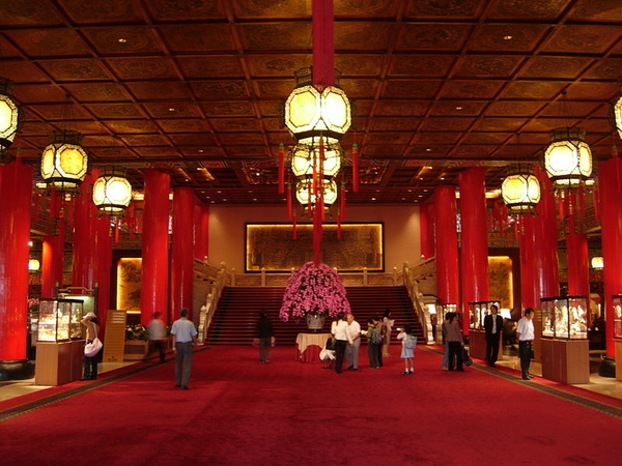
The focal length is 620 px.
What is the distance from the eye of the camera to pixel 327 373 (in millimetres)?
11297

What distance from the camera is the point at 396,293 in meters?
23.4

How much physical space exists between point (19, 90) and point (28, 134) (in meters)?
2.40

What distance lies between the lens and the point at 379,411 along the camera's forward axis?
712cm

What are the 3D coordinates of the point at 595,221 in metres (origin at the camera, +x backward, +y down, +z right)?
(-21.09, -0.41, 9.69)

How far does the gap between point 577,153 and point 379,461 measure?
20.1ft

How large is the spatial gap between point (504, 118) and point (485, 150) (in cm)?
243

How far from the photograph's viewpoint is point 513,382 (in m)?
9.72

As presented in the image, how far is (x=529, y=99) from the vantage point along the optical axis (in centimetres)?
1065

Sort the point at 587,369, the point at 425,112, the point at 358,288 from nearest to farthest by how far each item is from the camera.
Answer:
the point at 587,369
the point at 425,112
the point at 358,288

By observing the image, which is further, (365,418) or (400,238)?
(400,238)

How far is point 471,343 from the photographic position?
1444 cm

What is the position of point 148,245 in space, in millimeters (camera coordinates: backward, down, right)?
(-16422, 343, -4299)

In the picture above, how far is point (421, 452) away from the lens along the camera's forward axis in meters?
5.10

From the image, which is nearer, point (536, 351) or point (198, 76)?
point (198, 76)

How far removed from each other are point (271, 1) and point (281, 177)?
213 cm

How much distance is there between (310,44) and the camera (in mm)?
8414

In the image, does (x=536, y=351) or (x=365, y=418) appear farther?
(x=536, y=351)

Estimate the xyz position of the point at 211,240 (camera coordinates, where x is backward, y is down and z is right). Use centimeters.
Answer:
(-2742, 34, -438)

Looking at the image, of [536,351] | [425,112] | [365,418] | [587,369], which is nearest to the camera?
[365,418]

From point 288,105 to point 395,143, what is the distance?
740cm

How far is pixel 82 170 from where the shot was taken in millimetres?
9414

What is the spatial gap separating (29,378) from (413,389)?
267 inches
